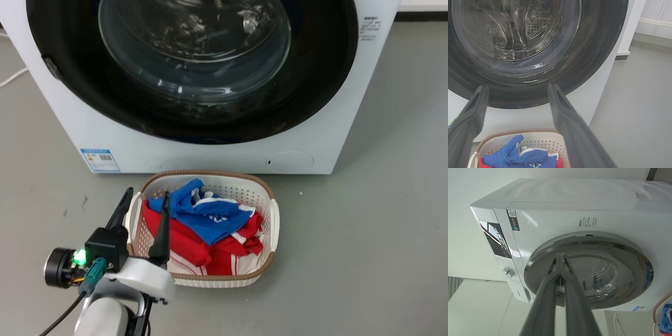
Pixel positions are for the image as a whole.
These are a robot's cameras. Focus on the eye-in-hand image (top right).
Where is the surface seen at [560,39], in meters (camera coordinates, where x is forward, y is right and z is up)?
(0.443, 0.000, 0.128)

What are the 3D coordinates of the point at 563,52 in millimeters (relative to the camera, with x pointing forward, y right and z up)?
(435, 8, 90)

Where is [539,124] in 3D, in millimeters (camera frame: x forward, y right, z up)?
(584, -82, -155)

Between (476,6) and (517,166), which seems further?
(517,166)

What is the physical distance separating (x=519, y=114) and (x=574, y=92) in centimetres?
20.3

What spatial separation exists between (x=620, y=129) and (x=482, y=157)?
607 millimetres

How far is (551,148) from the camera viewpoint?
0.540 m

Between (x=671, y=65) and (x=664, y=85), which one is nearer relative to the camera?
(x=664, y=85)

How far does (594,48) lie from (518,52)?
8.30 inches

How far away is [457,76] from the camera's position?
1.087 ft

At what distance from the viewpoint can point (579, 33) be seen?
0.395 meters

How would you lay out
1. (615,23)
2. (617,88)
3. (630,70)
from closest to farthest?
(615,23), (617,88), (630,70)

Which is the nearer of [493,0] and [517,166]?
[493,0]

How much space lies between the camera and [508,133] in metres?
0.466

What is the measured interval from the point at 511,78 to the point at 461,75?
12.9cm

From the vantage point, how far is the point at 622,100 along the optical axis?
37.01 inches

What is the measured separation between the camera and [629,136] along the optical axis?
29.33 inches

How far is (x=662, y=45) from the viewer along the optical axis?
161.1 cm

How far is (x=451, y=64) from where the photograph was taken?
0.317m

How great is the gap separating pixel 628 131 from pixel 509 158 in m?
0.572

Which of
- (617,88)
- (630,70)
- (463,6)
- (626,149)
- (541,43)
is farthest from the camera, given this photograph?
(630,70)

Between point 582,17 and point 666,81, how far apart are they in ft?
3.370

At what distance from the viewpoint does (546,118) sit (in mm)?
578
